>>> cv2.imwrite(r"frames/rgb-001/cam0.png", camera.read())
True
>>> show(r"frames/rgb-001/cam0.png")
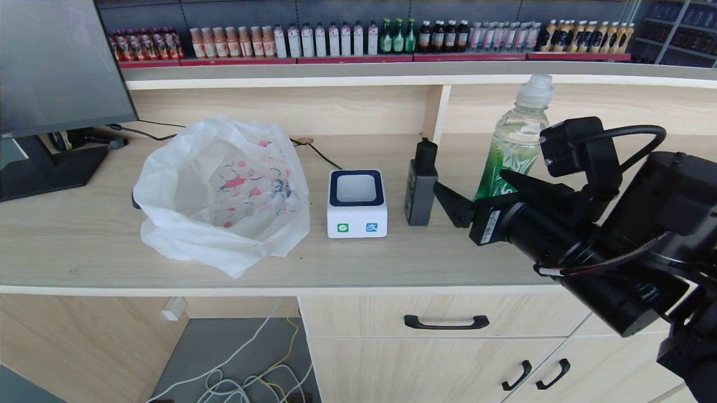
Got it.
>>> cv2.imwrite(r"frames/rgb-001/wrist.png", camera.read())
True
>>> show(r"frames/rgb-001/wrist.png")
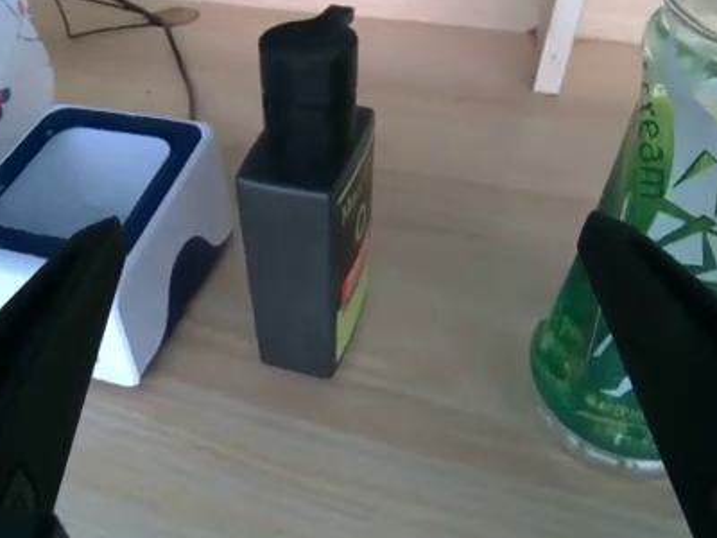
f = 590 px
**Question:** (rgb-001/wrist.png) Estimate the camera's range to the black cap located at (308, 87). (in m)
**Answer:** 0.173

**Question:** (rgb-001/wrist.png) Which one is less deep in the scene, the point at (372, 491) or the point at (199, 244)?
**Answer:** point at (372, 491)

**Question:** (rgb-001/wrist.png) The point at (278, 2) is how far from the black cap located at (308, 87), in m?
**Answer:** 0.427

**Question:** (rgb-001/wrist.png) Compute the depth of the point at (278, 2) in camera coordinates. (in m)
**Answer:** 0.546

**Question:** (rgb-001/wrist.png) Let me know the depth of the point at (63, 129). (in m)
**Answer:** 0.275

